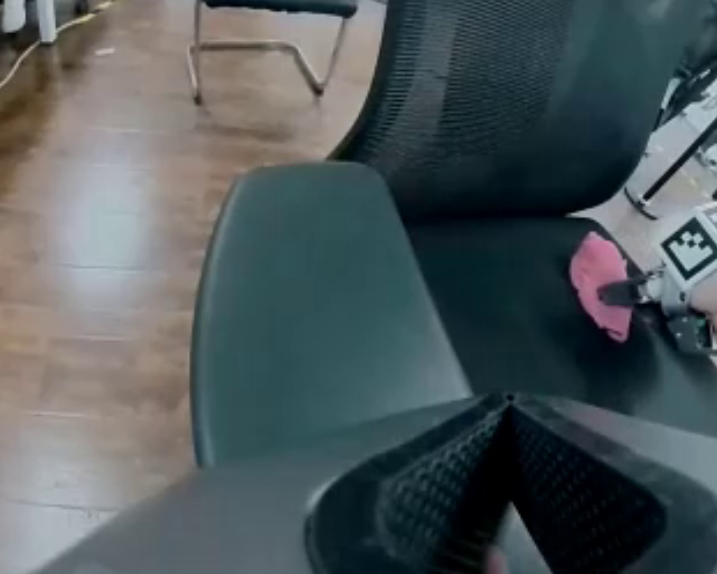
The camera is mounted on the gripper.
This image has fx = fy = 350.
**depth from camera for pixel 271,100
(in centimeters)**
Its depth is about 117.9cm.

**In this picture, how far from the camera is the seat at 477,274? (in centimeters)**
Roughly 38.0cm from the viewpoint.

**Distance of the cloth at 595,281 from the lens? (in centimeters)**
Its depth is about 38.6cm.

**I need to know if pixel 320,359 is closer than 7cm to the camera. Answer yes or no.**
No

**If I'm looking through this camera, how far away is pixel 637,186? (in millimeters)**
Around 1525mm.

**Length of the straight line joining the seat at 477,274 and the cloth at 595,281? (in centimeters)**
Somewhere around 17.3cm.

